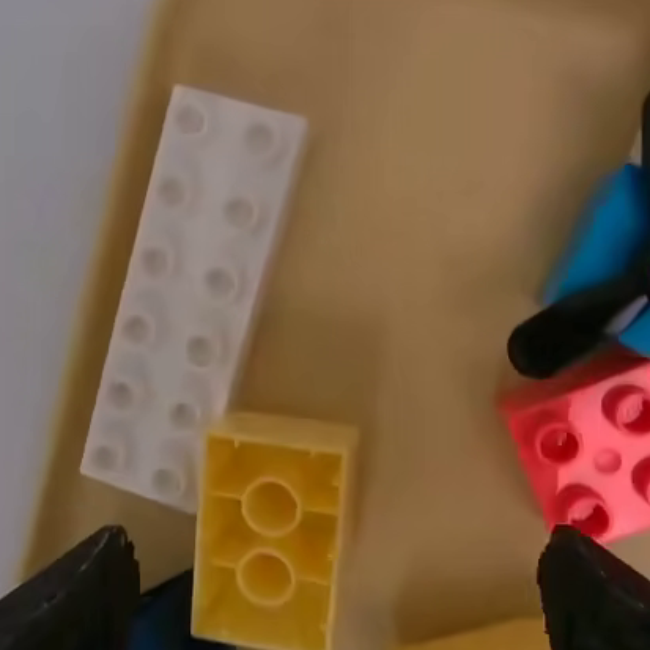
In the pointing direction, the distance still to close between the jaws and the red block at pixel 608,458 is 3.0cm.
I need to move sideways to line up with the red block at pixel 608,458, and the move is 5.6cm to the right.
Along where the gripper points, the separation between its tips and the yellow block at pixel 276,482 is 3.6cm.
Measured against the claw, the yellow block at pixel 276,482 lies left.
